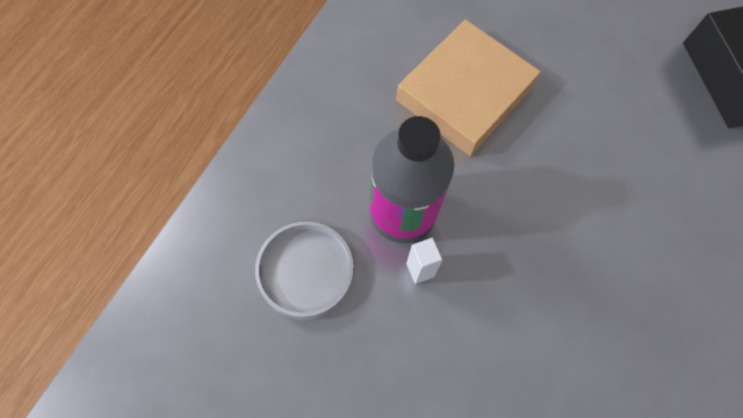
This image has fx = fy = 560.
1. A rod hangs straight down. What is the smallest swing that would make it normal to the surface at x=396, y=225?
90°
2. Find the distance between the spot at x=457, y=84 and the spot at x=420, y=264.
20.1 cm
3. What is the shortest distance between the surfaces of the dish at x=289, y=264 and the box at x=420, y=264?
4.9 cm
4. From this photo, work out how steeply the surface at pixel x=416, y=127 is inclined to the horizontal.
0°
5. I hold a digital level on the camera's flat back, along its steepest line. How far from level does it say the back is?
21°
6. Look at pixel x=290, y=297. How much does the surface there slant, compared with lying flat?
0°
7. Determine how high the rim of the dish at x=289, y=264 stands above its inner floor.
1.3 cm
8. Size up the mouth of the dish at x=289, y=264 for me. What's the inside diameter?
8.1 cm
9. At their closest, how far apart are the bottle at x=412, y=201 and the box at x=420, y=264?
1.7 cm
